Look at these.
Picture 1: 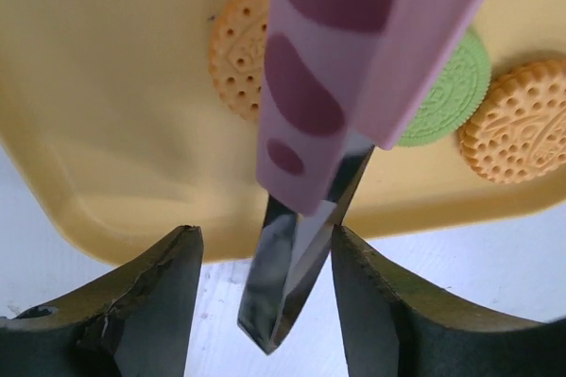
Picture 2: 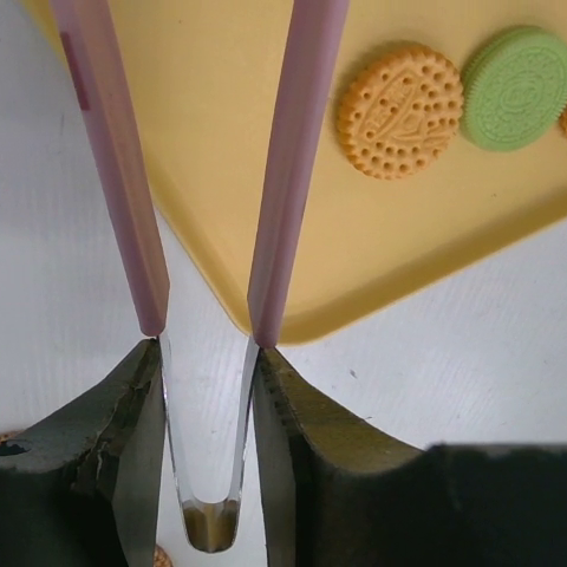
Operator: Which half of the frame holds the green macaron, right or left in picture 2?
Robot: right
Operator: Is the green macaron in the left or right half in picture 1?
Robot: right
